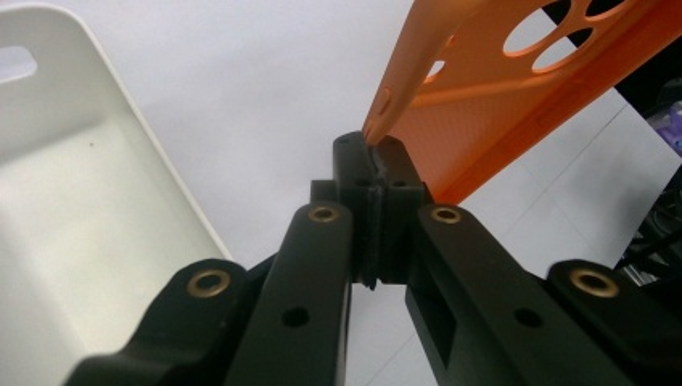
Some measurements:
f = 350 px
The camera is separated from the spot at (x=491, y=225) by 33.5 cm.
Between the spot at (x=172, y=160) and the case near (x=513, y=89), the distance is 23.0 cm.
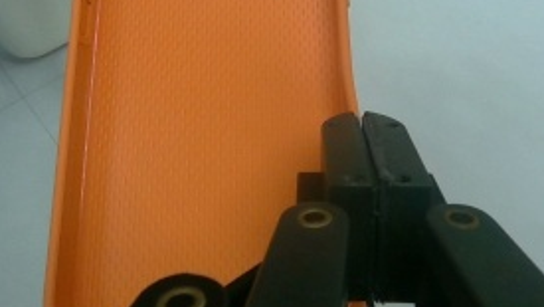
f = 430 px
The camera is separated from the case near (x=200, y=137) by 15.3 cm.
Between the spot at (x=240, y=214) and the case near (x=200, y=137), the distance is 3.1 cm.
